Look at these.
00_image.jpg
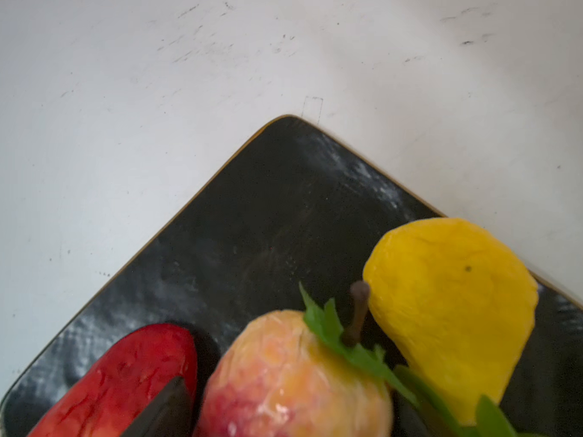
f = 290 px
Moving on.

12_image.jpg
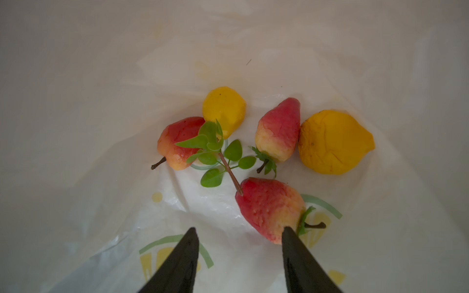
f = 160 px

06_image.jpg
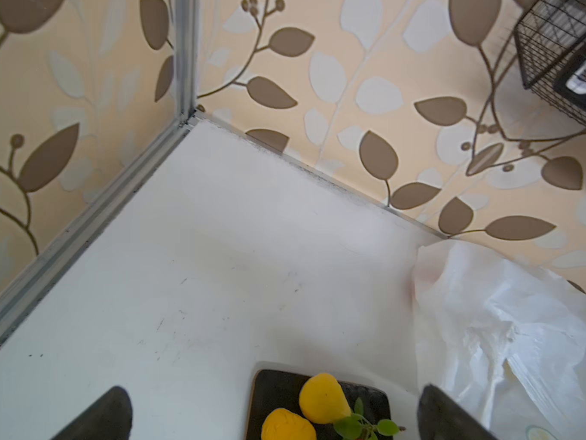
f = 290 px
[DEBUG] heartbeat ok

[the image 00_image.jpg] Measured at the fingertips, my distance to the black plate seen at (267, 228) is 0.08 metres.
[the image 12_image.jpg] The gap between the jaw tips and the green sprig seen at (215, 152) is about 0.11 metres.
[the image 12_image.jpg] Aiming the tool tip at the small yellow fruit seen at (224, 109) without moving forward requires 0.02 metres to the left and 0.03 metres up.
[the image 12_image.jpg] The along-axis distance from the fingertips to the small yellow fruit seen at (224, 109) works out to 0.14 metres.
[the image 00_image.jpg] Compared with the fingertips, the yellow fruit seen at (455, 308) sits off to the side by 0.05 metres to the right.
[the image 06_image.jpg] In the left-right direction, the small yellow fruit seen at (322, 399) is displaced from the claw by 0.06 metres to the right.
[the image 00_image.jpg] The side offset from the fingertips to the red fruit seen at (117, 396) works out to 0.06 metres to the left.
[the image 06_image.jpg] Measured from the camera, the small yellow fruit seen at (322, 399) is 0.36 metres away.
